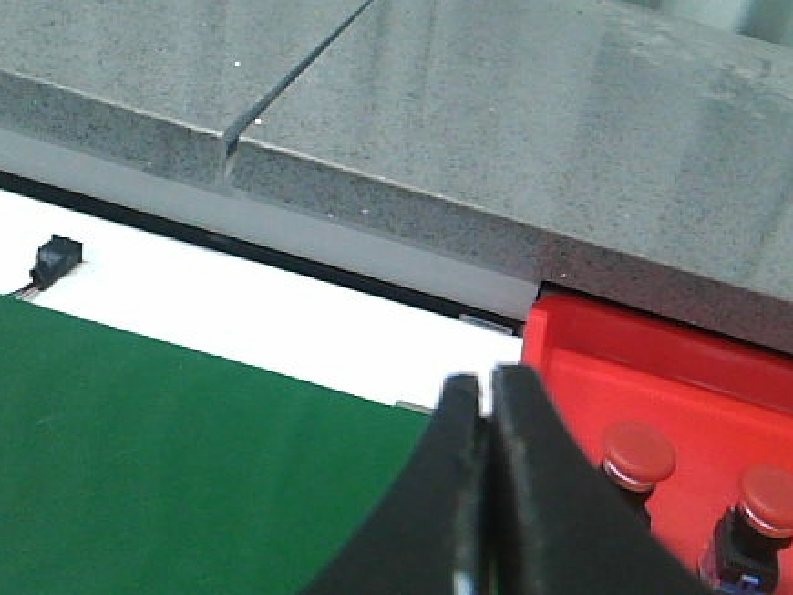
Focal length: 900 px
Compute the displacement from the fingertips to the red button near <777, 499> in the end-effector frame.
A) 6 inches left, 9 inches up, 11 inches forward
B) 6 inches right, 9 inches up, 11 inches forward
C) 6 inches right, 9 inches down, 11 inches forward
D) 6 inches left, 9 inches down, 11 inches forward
C)
